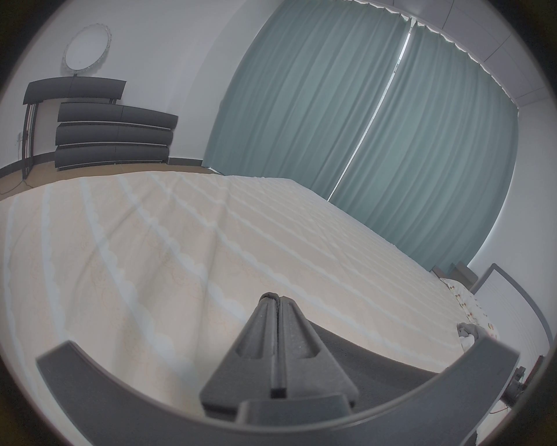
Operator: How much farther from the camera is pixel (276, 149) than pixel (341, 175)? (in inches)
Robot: 8.7
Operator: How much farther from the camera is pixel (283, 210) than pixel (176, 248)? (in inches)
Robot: 11.0
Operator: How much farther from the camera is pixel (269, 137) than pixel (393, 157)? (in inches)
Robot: 17.6
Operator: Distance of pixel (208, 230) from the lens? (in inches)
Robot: 8.7
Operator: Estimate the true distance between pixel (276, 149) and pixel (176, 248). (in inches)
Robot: 60.0
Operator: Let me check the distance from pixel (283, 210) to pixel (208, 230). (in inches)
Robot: 10.2
